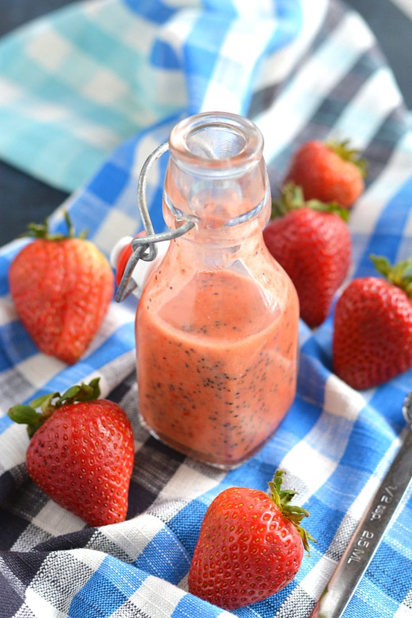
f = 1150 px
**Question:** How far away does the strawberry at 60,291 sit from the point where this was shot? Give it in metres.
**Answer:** Somewhere near 0.408 m.

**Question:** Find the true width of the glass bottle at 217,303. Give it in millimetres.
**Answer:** 47 mm

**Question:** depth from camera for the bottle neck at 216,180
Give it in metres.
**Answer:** Looks like 0.315 m.

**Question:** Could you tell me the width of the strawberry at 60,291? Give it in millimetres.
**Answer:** Something like 36 mm.

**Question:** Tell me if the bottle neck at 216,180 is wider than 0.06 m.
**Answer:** No

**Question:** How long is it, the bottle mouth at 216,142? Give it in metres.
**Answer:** That's around 0.026 m.

